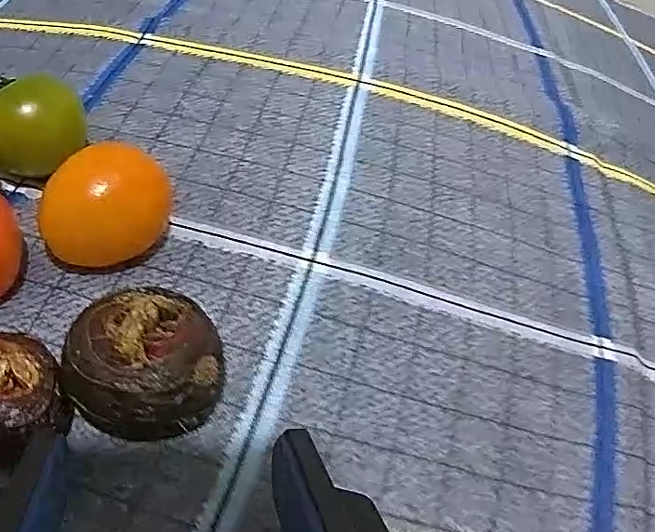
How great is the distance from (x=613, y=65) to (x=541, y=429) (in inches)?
11.69

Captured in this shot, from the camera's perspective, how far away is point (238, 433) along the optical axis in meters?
0.138

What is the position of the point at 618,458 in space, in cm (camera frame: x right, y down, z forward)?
(9.4, 5.6, 15.5)

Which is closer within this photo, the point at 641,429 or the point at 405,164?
the point at 641,429

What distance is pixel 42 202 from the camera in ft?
0.474

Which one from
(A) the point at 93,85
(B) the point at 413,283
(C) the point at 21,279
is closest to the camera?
(C) the point at 21,279

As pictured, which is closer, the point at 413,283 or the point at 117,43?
the point at 413,283

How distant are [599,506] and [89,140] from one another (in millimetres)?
212

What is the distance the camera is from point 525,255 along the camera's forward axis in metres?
0.201

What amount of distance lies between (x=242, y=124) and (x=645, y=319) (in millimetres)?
173

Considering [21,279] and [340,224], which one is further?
[340,224]

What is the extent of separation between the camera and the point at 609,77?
0.328 metres

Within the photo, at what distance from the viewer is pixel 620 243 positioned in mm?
219

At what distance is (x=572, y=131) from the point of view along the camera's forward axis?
0.266 metres

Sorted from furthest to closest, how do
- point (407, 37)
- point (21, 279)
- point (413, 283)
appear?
point (407, 37) → point (413, 283) → point (21, 279)

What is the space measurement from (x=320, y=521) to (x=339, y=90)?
0.199m

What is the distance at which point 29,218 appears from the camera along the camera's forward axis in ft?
0.548

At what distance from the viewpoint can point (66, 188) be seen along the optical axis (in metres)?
0.142

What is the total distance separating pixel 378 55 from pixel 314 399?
0.189 meters

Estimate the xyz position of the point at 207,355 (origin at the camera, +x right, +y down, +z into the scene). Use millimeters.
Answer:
(-27, 21, 128)

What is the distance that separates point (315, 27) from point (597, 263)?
0.587 ft

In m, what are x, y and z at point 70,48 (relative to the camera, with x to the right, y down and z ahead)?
(-0.115, -0.106, 0.236)

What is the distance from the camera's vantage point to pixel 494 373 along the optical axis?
16.5 centimetres
